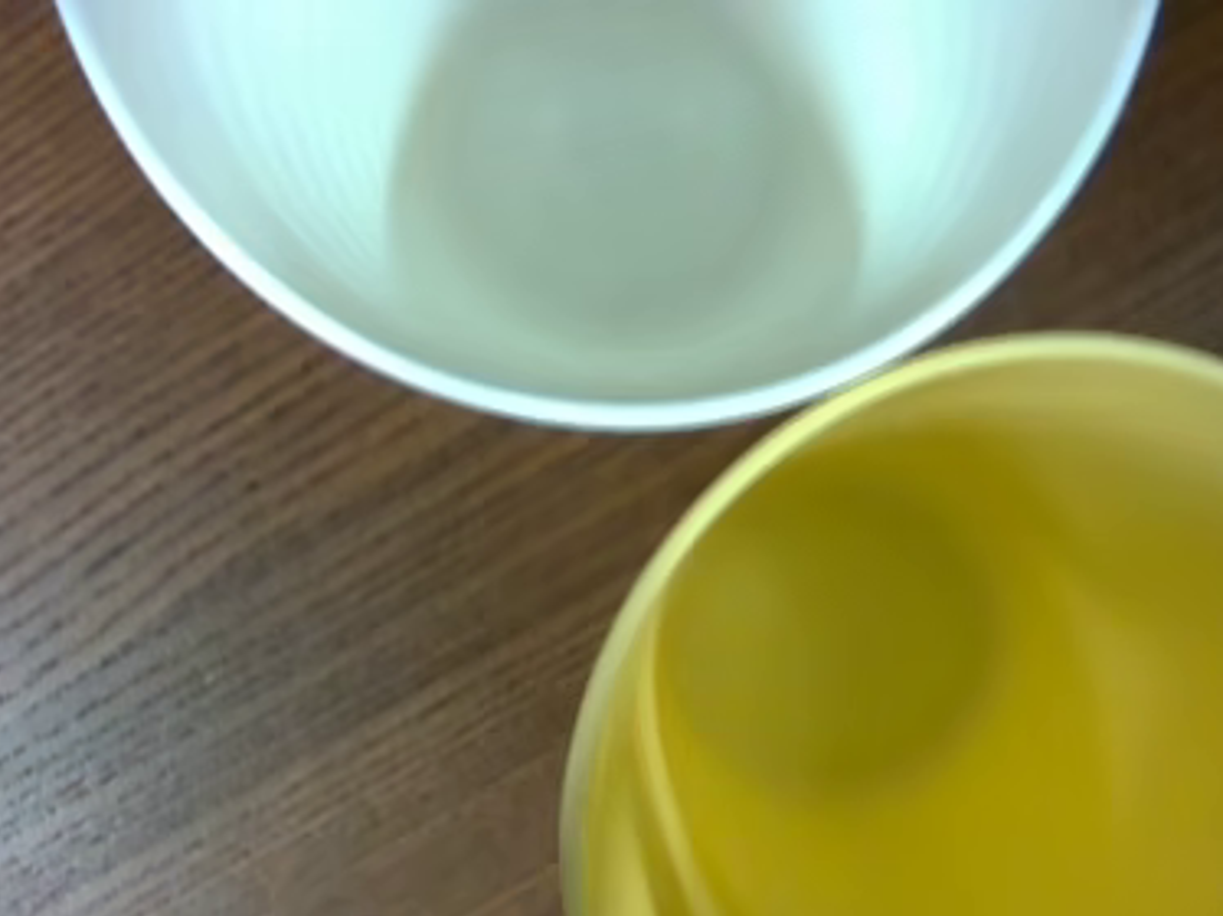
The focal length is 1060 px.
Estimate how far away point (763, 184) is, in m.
0.155
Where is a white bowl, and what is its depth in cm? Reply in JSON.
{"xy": [622, 214], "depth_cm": 15.5}
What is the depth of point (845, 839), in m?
0.159
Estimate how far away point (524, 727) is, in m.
0.167
